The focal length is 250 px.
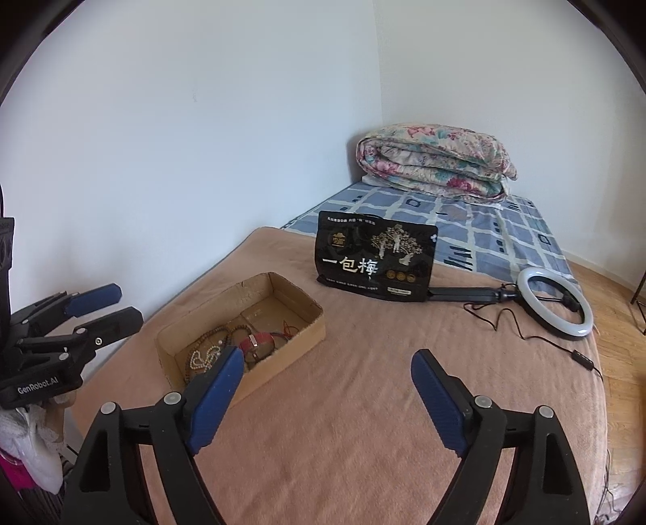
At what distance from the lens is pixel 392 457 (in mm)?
248

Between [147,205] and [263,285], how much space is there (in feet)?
1.051

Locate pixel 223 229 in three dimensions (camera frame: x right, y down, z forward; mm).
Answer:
(-278, -140, 632)

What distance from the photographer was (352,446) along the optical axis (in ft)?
0.874

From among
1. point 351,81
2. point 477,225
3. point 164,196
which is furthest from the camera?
point 351,81

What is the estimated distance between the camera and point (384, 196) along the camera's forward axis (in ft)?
3.302

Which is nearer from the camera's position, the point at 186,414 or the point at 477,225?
the point at 186,414

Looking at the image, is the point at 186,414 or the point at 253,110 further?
the point at 253,110

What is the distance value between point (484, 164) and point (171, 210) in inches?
43.97

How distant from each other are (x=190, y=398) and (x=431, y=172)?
1.166 metres

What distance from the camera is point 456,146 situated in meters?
0.821

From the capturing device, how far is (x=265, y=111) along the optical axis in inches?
24.04

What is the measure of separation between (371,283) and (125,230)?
1.754 ft

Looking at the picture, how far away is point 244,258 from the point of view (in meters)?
0.639

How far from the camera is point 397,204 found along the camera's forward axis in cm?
92.2

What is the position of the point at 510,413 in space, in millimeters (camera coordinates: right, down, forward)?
(69, 50, 63)

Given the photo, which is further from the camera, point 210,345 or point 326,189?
point 326,189

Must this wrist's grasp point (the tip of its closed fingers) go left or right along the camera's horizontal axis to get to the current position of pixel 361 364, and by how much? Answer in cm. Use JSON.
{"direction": "right", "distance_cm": 5.7}

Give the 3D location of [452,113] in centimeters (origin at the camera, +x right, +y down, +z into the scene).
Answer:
(75.5, -98.3, 107.7)

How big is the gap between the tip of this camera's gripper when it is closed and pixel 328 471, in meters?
0.228

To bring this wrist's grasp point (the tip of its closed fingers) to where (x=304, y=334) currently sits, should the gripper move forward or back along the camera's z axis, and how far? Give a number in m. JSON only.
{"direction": "forward", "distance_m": 0.230}

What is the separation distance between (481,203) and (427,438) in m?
1.039

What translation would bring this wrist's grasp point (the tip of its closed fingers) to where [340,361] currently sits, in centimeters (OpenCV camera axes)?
(2.5, 9.2, 25.0)

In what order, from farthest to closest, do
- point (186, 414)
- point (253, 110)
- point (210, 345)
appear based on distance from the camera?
1. point (253, 110)
2. point (210, 345)
3. point (186, 414)

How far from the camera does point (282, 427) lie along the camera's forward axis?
29.3cm

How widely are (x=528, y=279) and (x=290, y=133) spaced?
0.844m

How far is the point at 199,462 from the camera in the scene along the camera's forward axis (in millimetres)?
243
